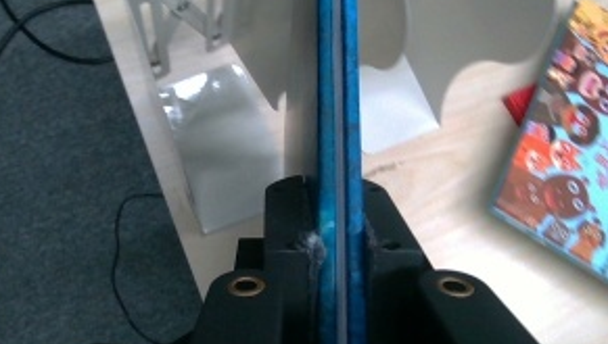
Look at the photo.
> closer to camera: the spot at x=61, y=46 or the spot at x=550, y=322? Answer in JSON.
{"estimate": "spot at x=550, y=322"}
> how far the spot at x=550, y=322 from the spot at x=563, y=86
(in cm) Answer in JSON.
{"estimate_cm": 22.0}
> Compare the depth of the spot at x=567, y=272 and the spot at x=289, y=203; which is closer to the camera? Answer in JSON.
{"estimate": "spot at x=289, y=203"}
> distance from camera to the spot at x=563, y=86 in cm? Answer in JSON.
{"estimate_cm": 44.4}
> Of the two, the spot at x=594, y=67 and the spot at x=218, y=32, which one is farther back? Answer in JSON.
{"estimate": "spot at x=594, y=67"}
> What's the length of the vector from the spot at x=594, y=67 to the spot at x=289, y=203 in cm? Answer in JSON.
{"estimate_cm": 47.5}
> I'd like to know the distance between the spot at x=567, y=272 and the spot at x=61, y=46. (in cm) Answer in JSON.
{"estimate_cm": 108.5}
